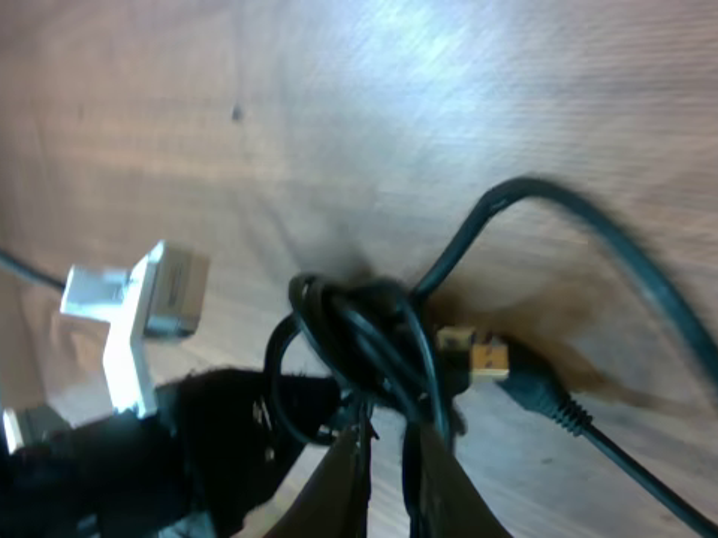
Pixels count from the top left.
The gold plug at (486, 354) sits 19.6 cm from the camera.
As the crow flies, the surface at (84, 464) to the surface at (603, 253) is 21.1 cm.
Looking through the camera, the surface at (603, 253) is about 17.2 cm away.
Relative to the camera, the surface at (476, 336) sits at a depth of 20.8 cm.
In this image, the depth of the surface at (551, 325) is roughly 19.4 cm.
